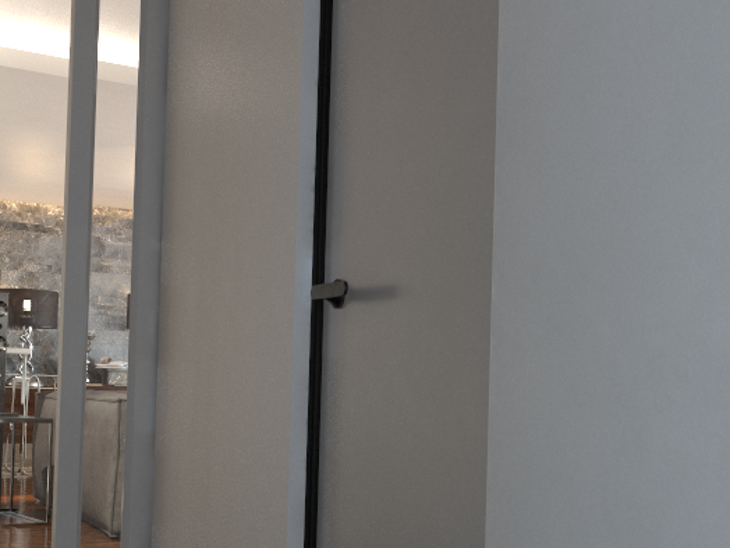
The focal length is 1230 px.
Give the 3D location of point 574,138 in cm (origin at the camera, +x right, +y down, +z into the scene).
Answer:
(22, -14, 131)

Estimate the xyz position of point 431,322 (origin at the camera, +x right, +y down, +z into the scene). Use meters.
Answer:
(0.11, 0.08, 2.09)

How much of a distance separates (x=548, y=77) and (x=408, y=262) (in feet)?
2.80

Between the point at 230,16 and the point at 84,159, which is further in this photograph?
the point at 84,159

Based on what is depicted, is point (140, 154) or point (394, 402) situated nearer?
point (394, 402)

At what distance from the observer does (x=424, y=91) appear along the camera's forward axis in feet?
7.14

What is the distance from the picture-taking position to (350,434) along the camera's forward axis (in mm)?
2368

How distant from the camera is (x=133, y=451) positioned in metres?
3.47

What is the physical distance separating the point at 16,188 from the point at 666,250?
10.8m

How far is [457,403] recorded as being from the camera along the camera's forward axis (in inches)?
78.3

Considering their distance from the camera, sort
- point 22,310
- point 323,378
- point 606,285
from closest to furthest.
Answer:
point 606,285, point 323,378, point 22,310

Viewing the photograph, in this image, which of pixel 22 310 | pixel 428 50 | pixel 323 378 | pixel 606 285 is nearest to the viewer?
pixel 606 285

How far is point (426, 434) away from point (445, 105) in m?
0.56

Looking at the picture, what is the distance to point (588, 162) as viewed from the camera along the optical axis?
4.21ft

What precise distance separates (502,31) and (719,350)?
54cm

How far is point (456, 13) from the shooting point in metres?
2.09

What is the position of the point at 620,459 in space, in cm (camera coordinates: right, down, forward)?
(25, 18, 120)

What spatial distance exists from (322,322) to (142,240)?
1.15 meters

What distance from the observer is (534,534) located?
1.32 m

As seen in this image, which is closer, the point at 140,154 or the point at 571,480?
the point at 571,480

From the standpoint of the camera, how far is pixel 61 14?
6.56 m

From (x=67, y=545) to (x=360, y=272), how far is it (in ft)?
4.80

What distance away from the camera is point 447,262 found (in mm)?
2052
